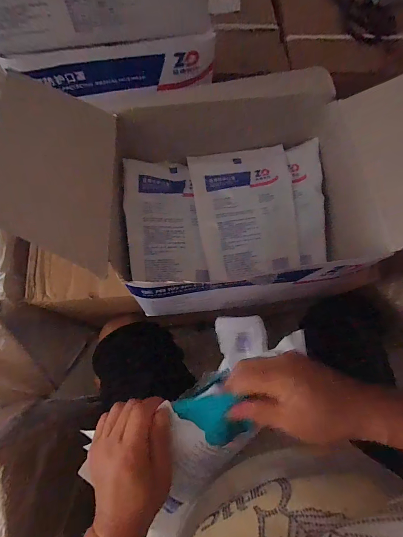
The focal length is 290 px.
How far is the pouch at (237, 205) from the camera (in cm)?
37.6
